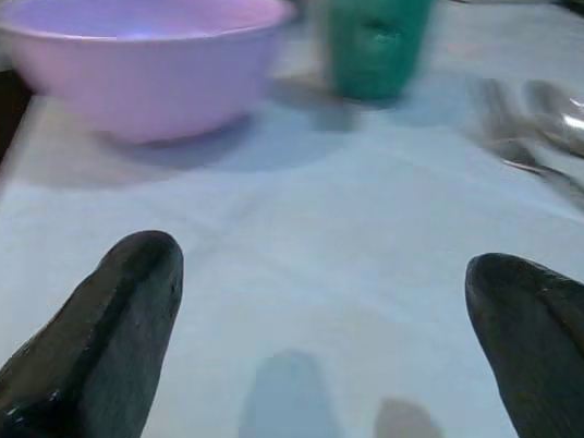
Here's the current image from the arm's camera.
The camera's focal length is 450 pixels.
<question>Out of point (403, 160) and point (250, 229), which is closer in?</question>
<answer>Closer: point (250, 229)</answer>
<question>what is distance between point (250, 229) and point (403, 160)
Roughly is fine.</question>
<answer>I'd say 0.10 m.</answer>
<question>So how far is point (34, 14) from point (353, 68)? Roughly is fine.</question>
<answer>0.18 m or so.</answer>
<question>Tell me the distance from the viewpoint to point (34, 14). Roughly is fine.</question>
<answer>About 0.24 m.</answer>
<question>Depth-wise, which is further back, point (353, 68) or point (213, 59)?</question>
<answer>Point (353, 68) is the more distant one.</answer>
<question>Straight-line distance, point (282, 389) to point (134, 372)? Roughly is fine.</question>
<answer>roughly 0.07 m</answer>
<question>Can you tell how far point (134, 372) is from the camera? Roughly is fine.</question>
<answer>The depth is 0.07 m.</answer>
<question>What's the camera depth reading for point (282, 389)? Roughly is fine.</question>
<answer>Roughly 0.13 m from the viewpoint.</answer>
